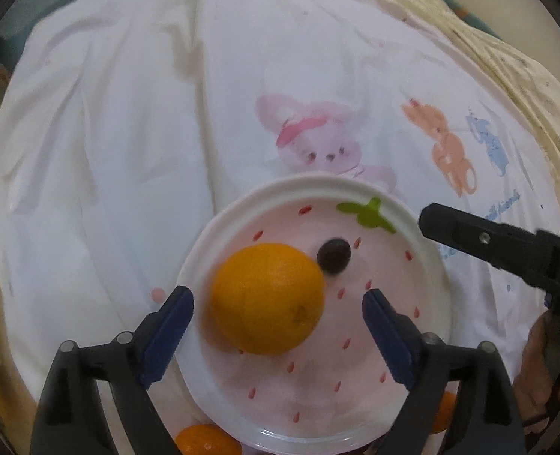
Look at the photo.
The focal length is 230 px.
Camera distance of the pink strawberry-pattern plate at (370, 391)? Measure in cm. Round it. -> 13
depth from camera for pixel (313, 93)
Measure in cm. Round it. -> 20
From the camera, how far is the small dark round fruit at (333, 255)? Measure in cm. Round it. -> 15
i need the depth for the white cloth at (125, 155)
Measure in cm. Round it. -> 14
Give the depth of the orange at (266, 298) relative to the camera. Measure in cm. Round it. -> 10
